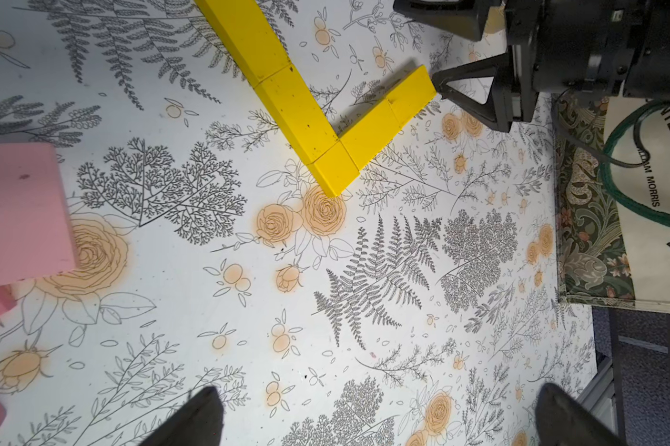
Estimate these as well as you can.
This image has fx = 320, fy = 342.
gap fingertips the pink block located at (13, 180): 185 millimetres
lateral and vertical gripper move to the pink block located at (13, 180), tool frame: left 165 millimetres / up 36 millimetres
